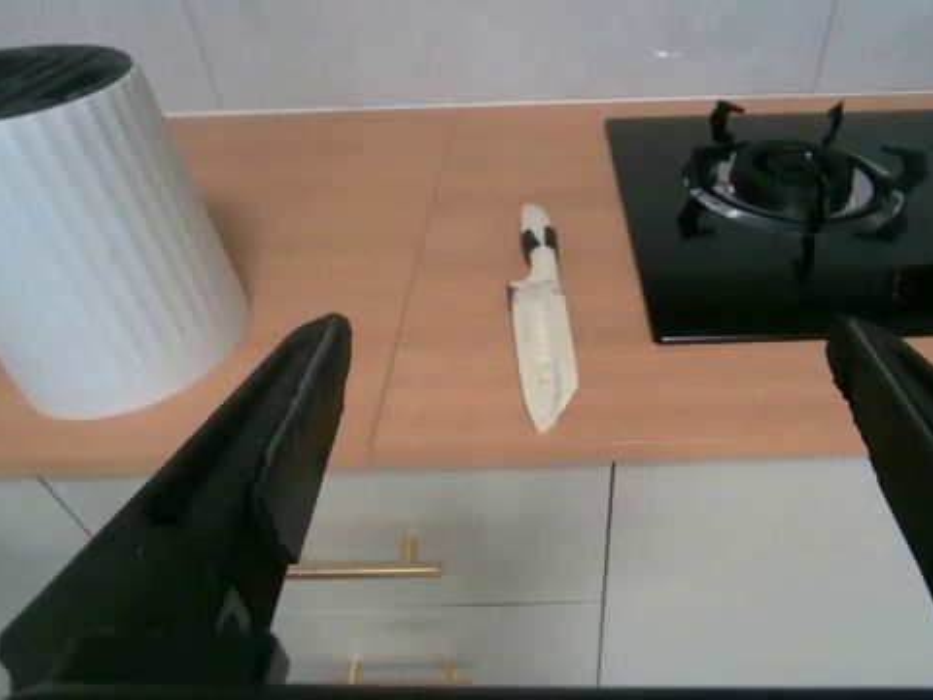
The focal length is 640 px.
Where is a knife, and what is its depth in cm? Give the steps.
Location: (541, 335)
Endpoints: (513, 322), (568, 314)
Apparent size = sqrt((568 - 513)^2 + (322 - 314)^2) = 56 px
Actual size ≈ 4.2 cm
Depth = focal length * actual size / apparent size = 640 * 4.2 / 56 = 48.0 cm
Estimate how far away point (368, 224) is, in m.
0.61
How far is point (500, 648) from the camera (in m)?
0.65
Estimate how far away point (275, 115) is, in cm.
83.4
